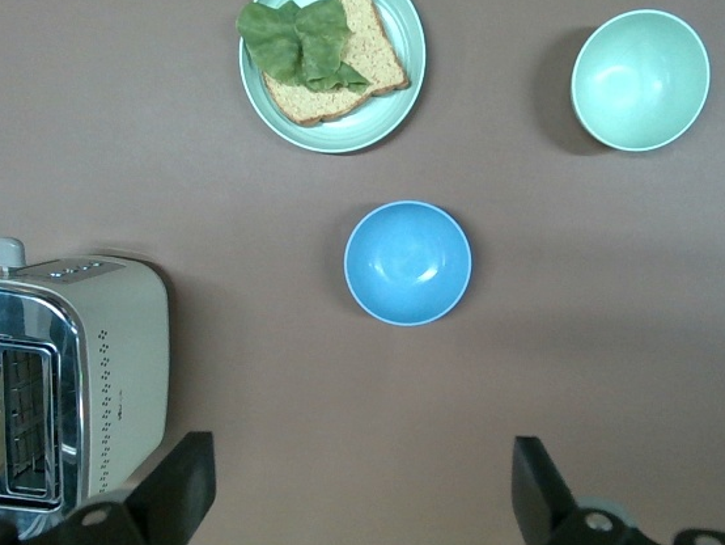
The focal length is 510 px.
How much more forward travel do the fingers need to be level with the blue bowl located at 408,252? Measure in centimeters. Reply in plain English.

The approach-axis offset between the TCP and the blue bowl located at 408,252 is 42.6 centimeters.

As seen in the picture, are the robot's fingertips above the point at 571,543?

Yes.

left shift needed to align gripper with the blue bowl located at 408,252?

No.

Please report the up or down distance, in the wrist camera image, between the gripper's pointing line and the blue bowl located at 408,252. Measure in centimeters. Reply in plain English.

In the wrist view, the vertical jog that puts the tool tip in line with the blue bowl located at 408,252 is 4.7 centimeters up.

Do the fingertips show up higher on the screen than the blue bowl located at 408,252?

No.

